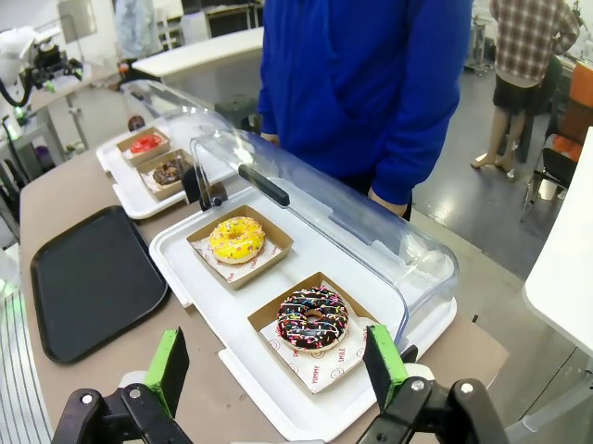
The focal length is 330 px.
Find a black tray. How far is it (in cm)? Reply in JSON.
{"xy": [97, 281], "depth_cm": 54.0}
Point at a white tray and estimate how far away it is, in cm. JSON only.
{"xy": [139, 203], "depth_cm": 69.0}
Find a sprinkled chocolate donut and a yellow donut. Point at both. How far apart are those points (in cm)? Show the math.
Sprinkled chocolate donut: at (324, 332), depth ≈ 41.0 cm
Yellow donut: at (237, 238), depth ≈ 55.2 cm
Difference across the image ≈ 17.7 cm
Depth difference = 55.2 − 41.0 = 14.2 cm
Distance = √(difference across the image² + depth difference²) = √(17.7² + 14.2²) = 22.7 cm
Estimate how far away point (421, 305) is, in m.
0.299
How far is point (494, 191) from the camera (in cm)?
196.7
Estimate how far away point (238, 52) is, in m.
1.712
